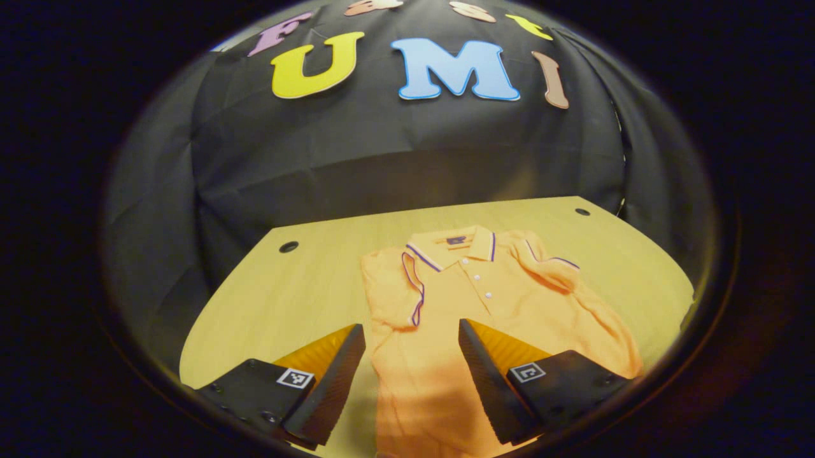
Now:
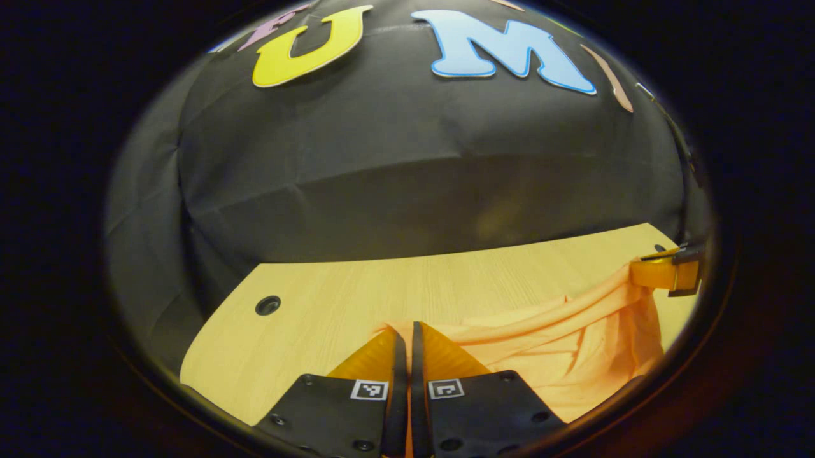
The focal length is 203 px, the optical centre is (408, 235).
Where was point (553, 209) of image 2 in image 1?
[478, 180]
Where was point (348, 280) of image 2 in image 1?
[345, 225]
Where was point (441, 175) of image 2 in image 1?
[402, 161]
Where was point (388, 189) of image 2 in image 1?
[370, 170]
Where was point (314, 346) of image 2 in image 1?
[328, 255]
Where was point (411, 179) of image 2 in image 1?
[384, 164]
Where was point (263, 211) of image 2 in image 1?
[280, 187]
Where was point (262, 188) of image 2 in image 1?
[281, 171]
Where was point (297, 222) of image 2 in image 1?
[308, 194]
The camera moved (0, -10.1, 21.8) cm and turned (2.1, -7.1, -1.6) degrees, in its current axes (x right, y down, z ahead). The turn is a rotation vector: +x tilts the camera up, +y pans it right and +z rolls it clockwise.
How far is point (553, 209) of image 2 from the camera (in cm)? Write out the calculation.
Same point in image 1: (478, 180)
Lens distortion: too large to triangulate
Depth ≈ 32.0 cm
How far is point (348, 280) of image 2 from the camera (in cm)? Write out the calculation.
Same point in image 1: (345, 225)
Lens distortion: too large to triangulate
Depth ≈ 33.2 cm
